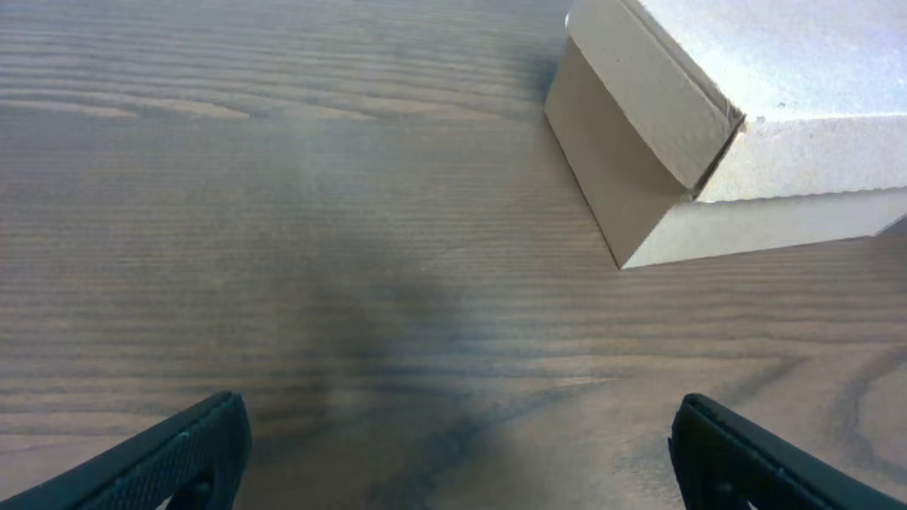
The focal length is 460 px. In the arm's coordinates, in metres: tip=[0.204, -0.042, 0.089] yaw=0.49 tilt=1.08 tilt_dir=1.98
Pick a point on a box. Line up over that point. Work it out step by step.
Box: at (726, 105)
Going straight down, the gripper lands at: (414, 492)
Error right in the picture ≈ 0.101 m
Error up in the picture ≈ 0.117 m
Picture right, in the arm's axes = (cos(yaw), sin(yaw)) = (cos(0.49), sin(0.49)) = (0.882, 0.471)
Picture up, in the arm's axes = (-sin(yaw), cos(yaw)) = (-0.471, 0.882)
Move = error right * picture right + error up * picture up = 0.101 * (0.882, 0.471) + 0.117 * (-0.471, 0.882) = (0.034, 0.151) m
New position = tip + move = (0.204, -0.042) + (0.034, 0.151) = (0.238, 0.109) m
Distance to move = sqrt(0.034^2 + 0.151^2) = 0.155 m
Already lined up (within 0.02 m)? 0.155 >= 0.02, so no
